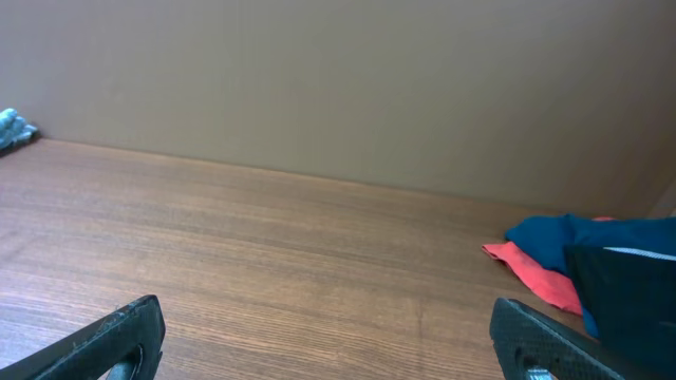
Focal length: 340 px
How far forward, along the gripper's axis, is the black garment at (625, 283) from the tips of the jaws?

21.0 cm

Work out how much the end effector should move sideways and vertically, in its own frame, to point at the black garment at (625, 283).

right 30.0 cm / down 16.3 cm

